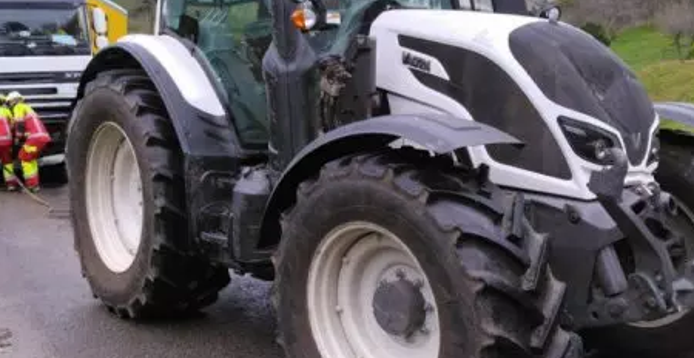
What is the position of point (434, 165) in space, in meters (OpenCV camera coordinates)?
(0.33, -0.05, 3.52)

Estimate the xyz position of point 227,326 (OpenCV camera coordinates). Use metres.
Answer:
(-0.69, 0.86, 5.34)

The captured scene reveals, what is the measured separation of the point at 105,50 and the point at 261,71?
4.80 ft

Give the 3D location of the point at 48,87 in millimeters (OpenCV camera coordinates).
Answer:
(-4184, -1286, 12706)

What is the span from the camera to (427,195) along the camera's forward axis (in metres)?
3.29

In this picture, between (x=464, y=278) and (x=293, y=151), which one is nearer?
(x=464, y=278)

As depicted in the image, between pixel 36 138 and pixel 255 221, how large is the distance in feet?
27.5

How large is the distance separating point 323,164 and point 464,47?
30.5 inches

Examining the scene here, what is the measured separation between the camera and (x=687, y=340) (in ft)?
14.0

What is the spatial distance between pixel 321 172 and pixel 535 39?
1044mm

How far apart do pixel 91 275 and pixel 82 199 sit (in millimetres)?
485

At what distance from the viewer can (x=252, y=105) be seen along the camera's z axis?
4800 millimetres

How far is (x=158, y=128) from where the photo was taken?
194 inches

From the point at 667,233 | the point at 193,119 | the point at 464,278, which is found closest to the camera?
the point at 464,278

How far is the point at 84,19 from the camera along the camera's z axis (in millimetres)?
13448

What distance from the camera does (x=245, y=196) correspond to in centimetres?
434

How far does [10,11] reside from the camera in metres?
12.9

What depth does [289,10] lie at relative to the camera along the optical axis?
13.9ft

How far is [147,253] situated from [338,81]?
1.56 meters

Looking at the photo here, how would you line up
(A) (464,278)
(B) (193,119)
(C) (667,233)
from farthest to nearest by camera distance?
1. (B) (193,119)
2. (C) (667,233)
3. (A) (464,278)

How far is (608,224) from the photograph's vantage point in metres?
3.47

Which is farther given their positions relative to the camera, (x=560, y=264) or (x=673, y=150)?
(x=673, y=150)

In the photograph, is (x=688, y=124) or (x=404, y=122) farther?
(x=688, y=124)
